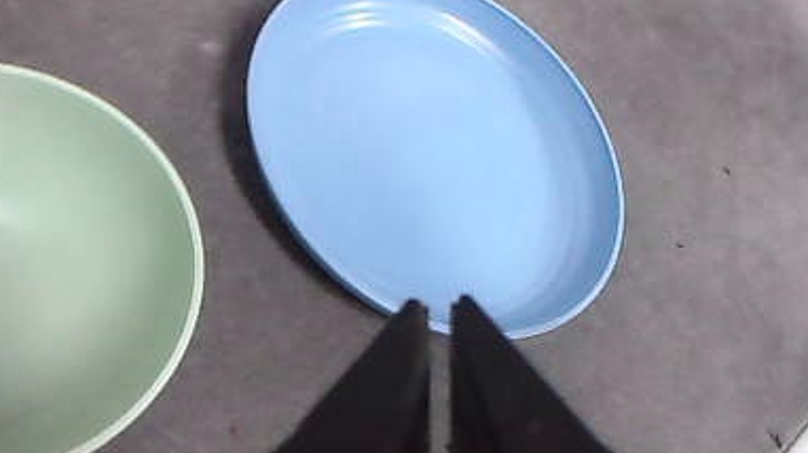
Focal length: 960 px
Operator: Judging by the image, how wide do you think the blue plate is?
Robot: 19.8cm.
